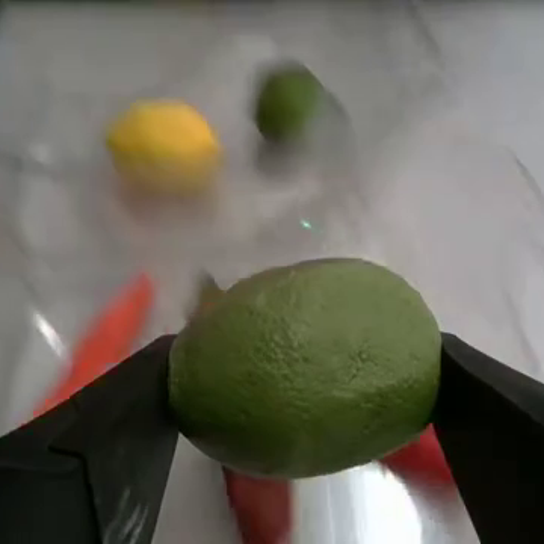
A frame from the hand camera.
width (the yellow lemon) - 7.2 centimetres
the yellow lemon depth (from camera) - 31.1 centimetres
